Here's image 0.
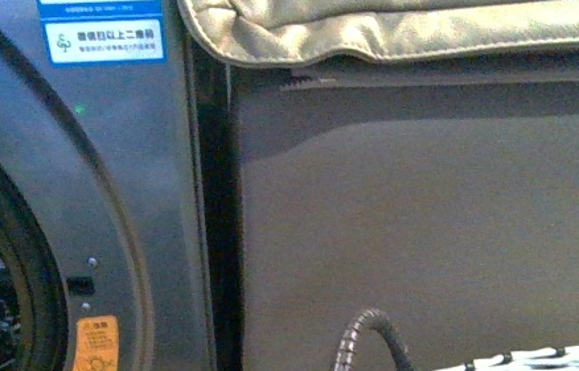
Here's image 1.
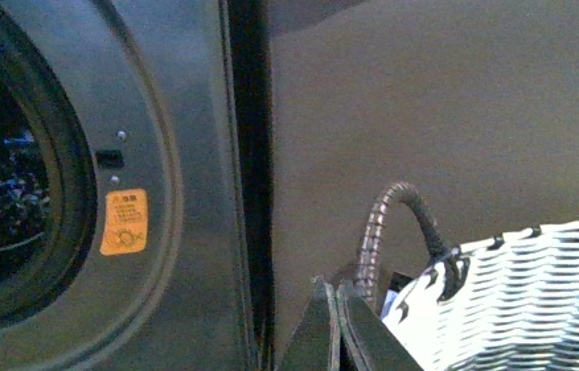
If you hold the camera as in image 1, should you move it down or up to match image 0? up
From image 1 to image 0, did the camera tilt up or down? up
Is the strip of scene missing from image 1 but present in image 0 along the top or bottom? top
